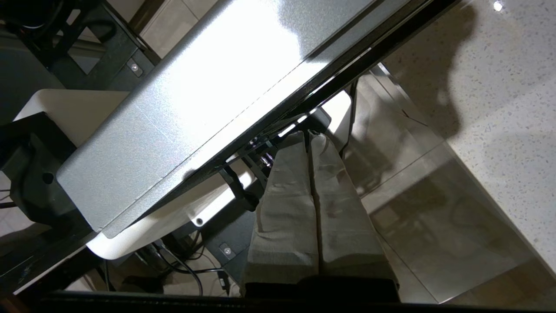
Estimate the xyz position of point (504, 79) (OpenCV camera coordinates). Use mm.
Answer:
(237, -81, 289)

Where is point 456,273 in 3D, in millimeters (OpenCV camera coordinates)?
(742, 486, 1156)

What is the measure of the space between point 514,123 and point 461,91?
0.064m

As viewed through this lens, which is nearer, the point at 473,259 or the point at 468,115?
the point at 468,115

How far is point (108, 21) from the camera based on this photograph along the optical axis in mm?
409

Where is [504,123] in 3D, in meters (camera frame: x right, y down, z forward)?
(0.244, -0.037, 0.298)

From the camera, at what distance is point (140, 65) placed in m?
0.416

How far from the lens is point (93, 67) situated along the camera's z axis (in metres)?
0.430

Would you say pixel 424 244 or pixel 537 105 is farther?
pixel 424 244

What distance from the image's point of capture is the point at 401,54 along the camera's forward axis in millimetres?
308

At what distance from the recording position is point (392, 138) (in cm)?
110.7

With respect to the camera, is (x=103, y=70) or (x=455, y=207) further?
(x=455, y=207)

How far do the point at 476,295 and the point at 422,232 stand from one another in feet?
1.130

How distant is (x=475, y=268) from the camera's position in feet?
3.704

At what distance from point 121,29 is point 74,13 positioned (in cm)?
8.2

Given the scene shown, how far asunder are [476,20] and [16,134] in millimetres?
409

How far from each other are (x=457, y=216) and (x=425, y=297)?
0.409 metres

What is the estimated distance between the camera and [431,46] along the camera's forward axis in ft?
0.979

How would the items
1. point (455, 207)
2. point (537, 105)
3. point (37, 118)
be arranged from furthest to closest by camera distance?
1. point (455, 207)
2. point (537, 105)
3. point (37, 118)

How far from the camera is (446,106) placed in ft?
1.014

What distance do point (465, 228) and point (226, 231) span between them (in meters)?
1.069

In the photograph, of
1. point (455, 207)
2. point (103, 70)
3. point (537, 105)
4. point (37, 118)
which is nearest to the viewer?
point (37, 118)

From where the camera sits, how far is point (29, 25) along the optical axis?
1.303 feet
